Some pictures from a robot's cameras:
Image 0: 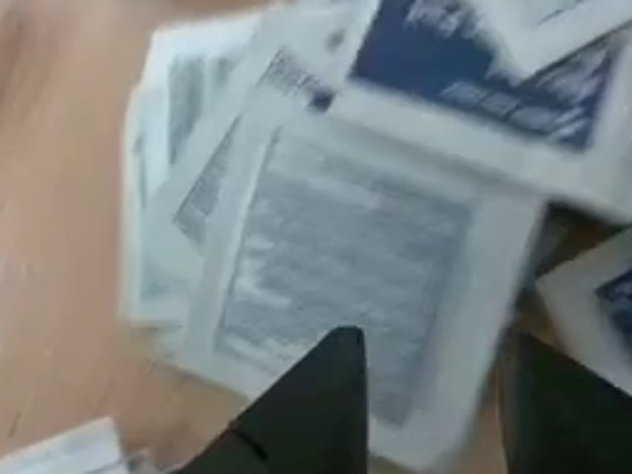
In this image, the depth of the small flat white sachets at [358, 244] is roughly 13 cm.
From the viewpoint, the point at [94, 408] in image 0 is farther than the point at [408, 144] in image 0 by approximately 4 cm.
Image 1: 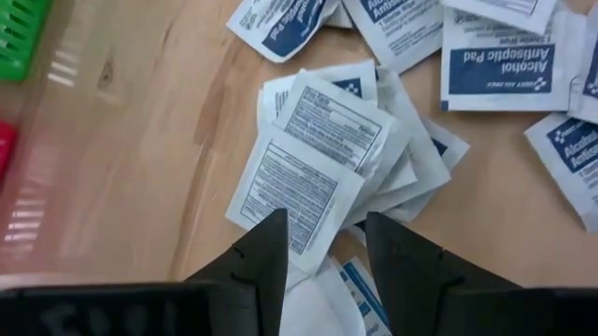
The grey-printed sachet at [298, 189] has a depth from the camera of 13 cm.
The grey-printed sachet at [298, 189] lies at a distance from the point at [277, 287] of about 5 cm.
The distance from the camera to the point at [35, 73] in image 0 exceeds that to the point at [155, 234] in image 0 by 3 cm.
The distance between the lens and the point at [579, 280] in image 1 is 12 cm.
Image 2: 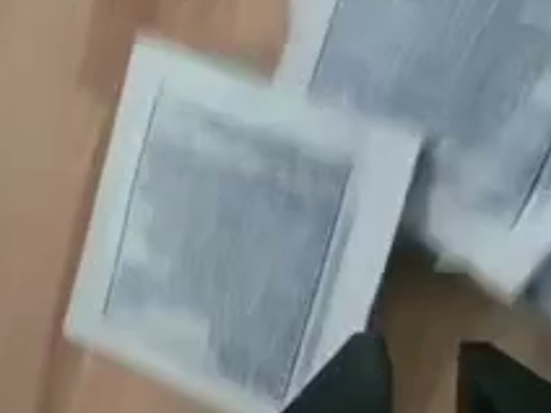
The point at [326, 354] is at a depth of 12 cm.
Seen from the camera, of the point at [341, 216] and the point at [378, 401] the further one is the point at [341, 216].
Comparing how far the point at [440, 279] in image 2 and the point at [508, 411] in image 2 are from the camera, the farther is the point at [440, 279] in image 2.
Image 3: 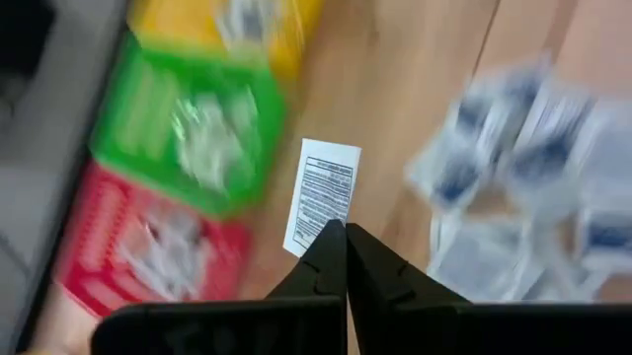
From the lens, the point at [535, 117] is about 19 cm away.
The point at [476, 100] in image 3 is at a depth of 21 cm.
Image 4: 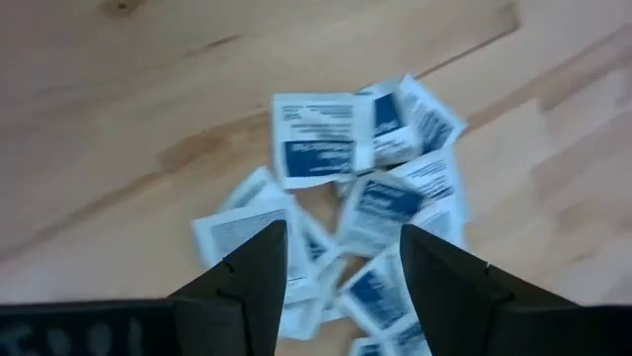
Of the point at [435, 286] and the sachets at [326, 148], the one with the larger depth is the sachets at [326, 148].
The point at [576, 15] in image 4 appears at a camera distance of 20 cm.
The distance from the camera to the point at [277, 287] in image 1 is 9 cm.
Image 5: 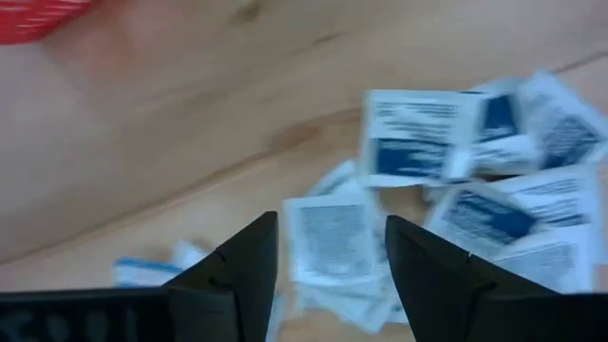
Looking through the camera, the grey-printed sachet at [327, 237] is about 16 cm away.
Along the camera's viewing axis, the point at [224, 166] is 18 cm out.
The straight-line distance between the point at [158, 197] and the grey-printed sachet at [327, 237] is 11 cm.
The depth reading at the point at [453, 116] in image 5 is 14 cm.
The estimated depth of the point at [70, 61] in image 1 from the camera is 17 cm.
